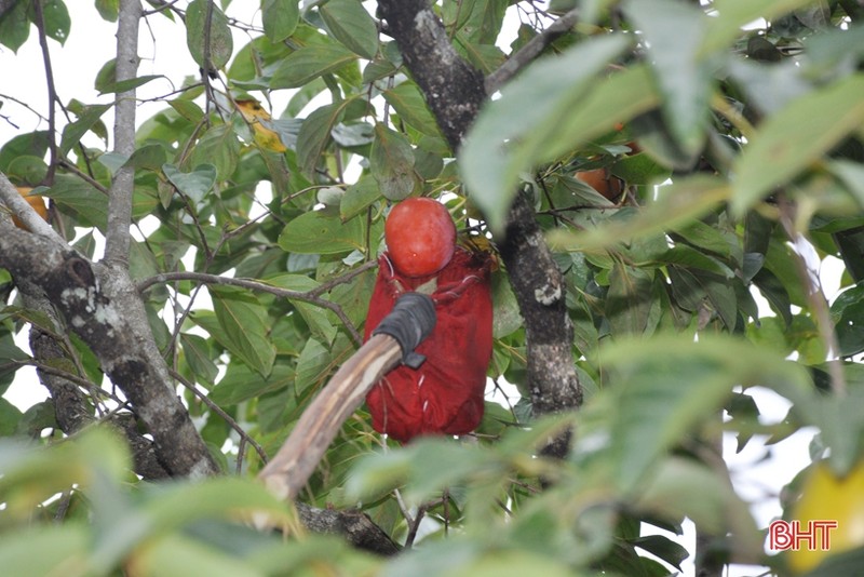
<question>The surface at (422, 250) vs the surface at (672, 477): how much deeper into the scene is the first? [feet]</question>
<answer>about 1.5 feet</answer>
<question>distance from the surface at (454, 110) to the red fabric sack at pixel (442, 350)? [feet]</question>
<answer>about 0.7 feet</answer>
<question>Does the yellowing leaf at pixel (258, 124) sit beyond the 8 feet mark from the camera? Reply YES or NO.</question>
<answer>NO</answer>
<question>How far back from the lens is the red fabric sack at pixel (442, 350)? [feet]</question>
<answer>about 4.2 feet</answer>
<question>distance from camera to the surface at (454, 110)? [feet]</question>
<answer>about 3.9 feet</answer>
